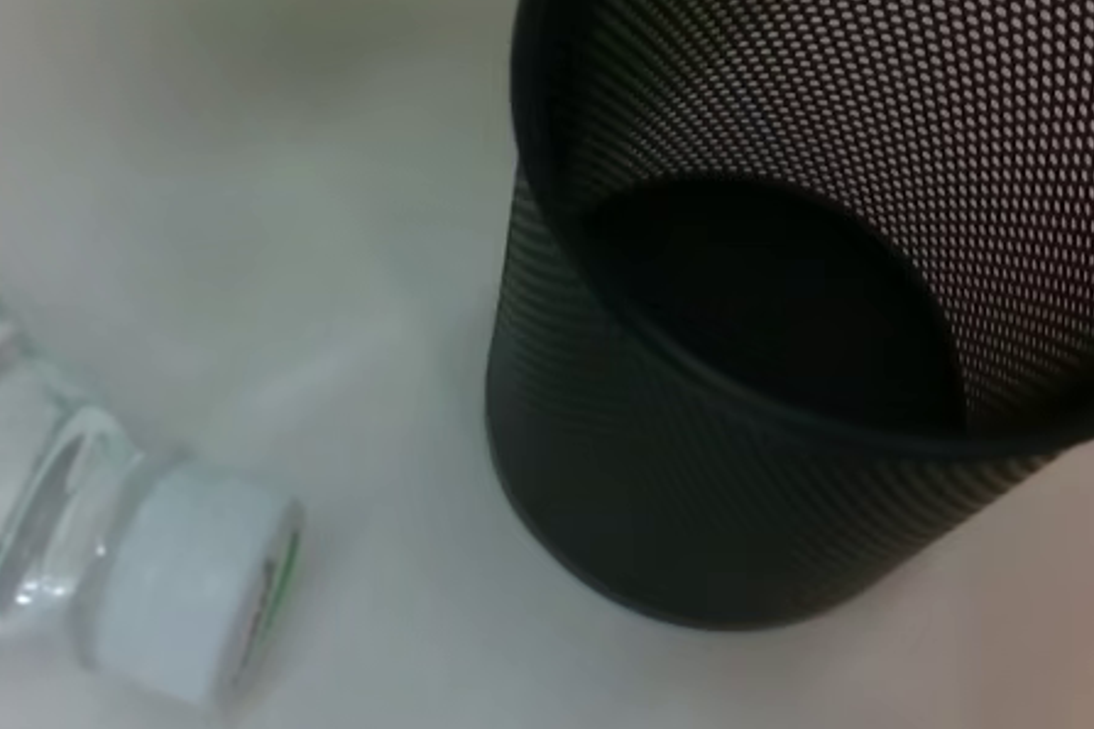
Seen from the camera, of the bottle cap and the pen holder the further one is the pen holder.
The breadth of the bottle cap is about 2 centimeters.
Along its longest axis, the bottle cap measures 3 centimeters.
